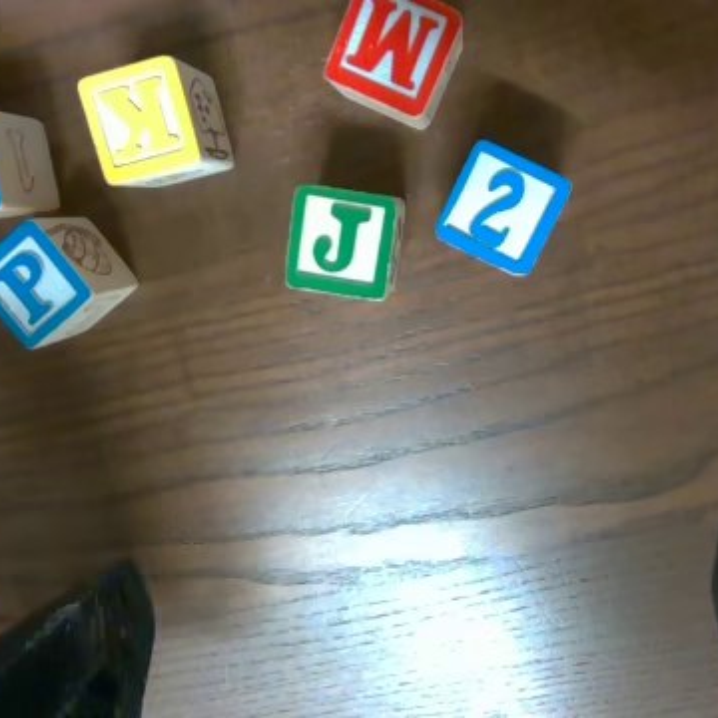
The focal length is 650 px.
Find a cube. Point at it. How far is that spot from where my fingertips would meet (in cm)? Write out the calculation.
Where the fingertips would meet: pixel (409, 593), depth ≈ 9.5 cm
Cube: pixel (152, 108), depth ≈ 18.3 cm
Ahead = object depth - fingertip depth = 18.3 - 9.5 = 8.8 cm
Right of the fingertips ≈ -7.3 cm
Down from the fingertips ≈ -10.5 cm
Distance = √(ahead² + right² + down²) = √(8.8² + (-7.3)² + (-10.5)²) = 15.5 cm
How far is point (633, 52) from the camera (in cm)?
19.8
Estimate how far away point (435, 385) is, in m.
0.225
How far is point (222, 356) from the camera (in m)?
0.229
